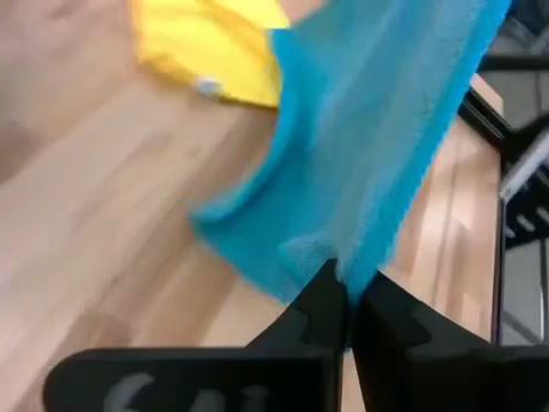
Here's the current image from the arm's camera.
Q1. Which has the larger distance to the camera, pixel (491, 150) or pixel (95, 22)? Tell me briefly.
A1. Pixel (491, 150) is farther.

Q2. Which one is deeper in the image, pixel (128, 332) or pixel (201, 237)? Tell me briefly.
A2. The farther one is pixel (201, 237).

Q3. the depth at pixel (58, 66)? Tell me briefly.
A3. Around 0.318 m.

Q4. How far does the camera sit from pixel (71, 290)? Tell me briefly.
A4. Estimated at 0.259 m.

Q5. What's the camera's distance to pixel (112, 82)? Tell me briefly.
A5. The camera is 0.336 m from pixel (112, 82).

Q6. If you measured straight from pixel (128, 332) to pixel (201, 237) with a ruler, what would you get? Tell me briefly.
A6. Looks like 0.090 m.

